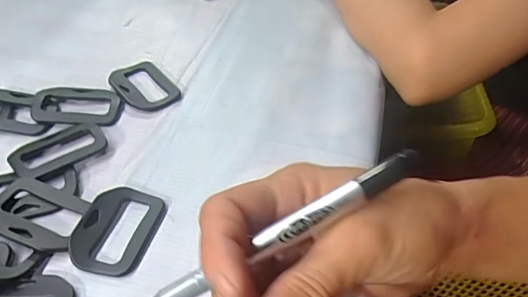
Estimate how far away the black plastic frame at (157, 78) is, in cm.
35.1
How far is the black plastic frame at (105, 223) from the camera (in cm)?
26.4
